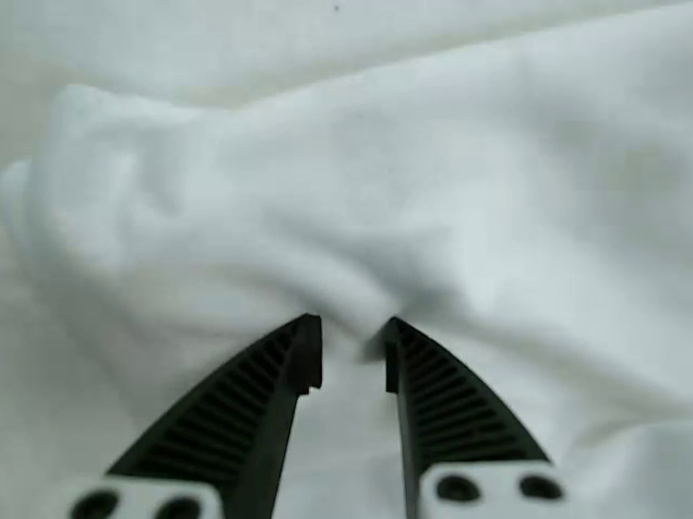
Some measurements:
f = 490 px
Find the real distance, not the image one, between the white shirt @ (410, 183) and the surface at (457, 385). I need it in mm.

48 mm

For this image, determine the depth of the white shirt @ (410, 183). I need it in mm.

118 mm

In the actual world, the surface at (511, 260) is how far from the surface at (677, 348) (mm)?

51 mm

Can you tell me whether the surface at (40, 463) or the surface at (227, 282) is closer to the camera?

The surface at (227, 282)

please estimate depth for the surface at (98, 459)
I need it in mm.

142 mm

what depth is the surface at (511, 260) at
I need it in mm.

126 mm

